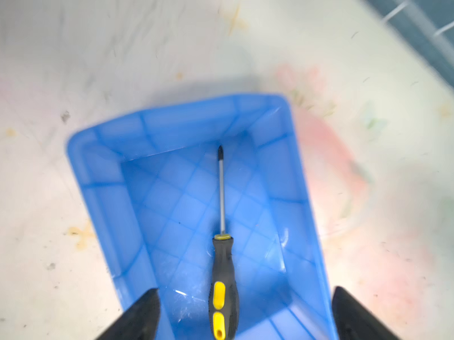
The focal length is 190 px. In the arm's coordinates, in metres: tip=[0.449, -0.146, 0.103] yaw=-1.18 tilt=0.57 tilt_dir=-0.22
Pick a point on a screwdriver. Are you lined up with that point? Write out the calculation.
Screwdriver: pixel (223, 265)
Where the gripper would land: (211, 237)
Offset right in the image ≈ 0.008 m
Offset up in the image ≈ -0.022 m
Image right, in the arm's axes = (cos(yaw), sin(yaw)) = (cos(-1.18), sin(-1.18)) = (0.381, -0.925)
Image up, in the arm's axes = (-sin(yaw), cos(yaw)) = (0.925, 0.381)
Move = offset right * image right + offset up * image up = 0.008 * (0.381, -0.925) + (-0.022) * (0.925, 0.381) = (-0.017, -0.016) m
New position = tip + move = (0.449, -0.146) + (-0.017, -0.016) = (0.432, -0.162) m
Length of the move = sqrt((-0.017)^2 + (-0.016)^2) = 0.023 m
Lined up (within 0.02 m)? 0.023 >= 0.02, so no
